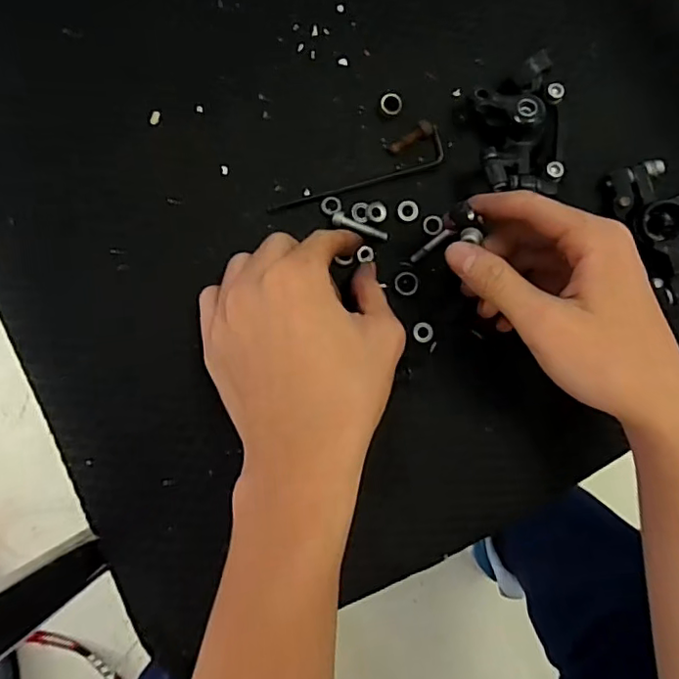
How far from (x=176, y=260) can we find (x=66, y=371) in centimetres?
8.4

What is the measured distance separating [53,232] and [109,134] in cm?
6.2

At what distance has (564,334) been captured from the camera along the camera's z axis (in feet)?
0.795

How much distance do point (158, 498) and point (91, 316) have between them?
10.5cm

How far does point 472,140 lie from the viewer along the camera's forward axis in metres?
0.326

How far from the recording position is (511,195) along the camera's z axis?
26.9 cm

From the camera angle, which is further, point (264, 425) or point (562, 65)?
point (562, 65)

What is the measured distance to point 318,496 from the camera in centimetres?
24.4

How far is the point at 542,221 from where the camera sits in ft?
0.849

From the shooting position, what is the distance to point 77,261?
322mm

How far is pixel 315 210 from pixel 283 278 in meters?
0.089

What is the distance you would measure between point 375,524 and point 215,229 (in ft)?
0.624

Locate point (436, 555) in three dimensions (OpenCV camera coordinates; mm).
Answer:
(58, 123, 344)

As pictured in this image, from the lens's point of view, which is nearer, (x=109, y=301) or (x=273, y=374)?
(x=273, y=374)

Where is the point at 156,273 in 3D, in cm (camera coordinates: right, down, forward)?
(-10.0, -3.8, 32.3)

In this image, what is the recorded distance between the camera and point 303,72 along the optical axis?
0.322m

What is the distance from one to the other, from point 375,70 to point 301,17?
53mm

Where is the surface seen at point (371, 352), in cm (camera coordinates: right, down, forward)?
(1.5, 0.5, 26.4)

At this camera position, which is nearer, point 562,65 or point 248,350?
point 248,350

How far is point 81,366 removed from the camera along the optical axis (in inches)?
12.99

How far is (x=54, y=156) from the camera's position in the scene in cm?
31.9
